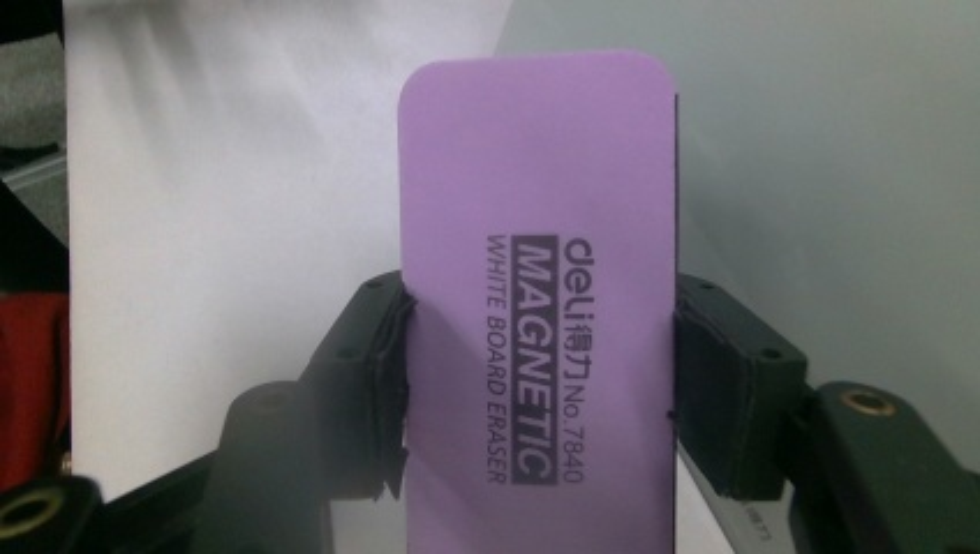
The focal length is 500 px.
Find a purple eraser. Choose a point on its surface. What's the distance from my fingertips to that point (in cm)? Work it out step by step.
Where the fingertips would meet: pixel (529, 305), depth ≈ 11.2 cm
Purple eraser: pixel (539, 137), depth ≈ 7.9 cm
Ahead = object depth - fingertip depth = 7.9 - 11.2 = -3.3 cm
Right of the fingertips ≈ -0.1 cm
Down from the fingertips ≈ -2.9 cm
Distance = √(ahead² + right² + down²) = √((-3.3)² + (-0.1)² + (-2.9)²) = 4.4 cm
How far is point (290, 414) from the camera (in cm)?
6.1
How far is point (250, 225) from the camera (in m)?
0.212
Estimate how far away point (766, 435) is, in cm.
6.6
